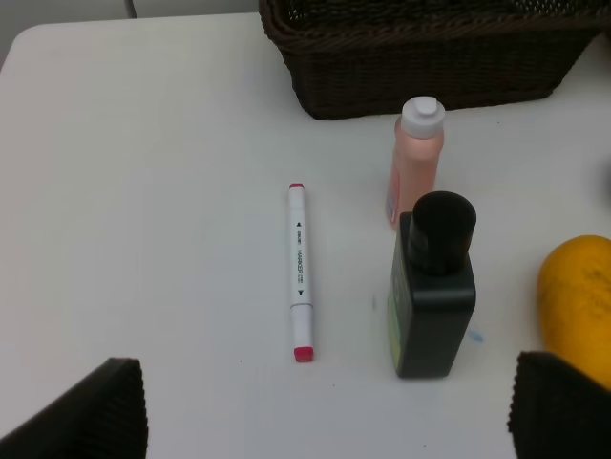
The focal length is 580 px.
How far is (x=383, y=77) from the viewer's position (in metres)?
0.486

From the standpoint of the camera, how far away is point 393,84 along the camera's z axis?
0.496 m

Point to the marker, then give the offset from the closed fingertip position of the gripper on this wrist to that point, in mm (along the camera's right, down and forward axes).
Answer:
(301, 273), offset (-10, -2, 291)

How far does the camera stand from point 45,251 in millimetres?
449

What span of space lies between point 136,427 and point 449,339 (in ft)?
0.794

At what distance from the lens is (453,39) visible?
45.1 centimetres

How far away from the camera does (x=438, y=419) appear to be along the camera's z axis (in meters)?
0.365

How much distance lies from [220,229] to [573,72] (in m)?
0.377

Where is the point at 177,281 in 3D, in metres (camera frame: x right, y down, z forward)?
(-0.099, 0.035, 0.430)

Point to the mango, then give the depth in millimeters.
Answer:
(578,297), 354 millimeters

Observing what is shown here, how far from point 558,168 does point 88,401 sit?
471 millimetres

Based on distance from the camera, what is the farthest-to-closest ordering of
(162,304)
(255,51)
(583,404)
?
(255,51), (162,304), (583,404)

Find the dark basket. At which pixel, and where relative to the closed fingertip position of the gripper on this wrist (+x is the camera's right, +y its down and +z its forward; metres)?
[430,49], offset (0.091, -0.176, 0.338)

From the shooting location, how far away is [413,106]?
37.2 cm

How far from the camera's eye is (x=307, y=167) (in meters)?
0.498

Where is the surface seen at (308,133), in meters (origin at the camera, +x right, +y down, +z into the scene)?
(-0.002, -0.091, 0.523)

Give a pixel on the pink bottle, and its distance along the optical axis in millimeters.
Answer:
(417,158), 387 millimeters

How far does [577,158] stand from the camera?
499mm

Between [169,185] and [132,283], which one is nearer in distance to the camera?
[132,283]

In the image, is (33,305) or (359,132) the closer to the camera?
(33,305)
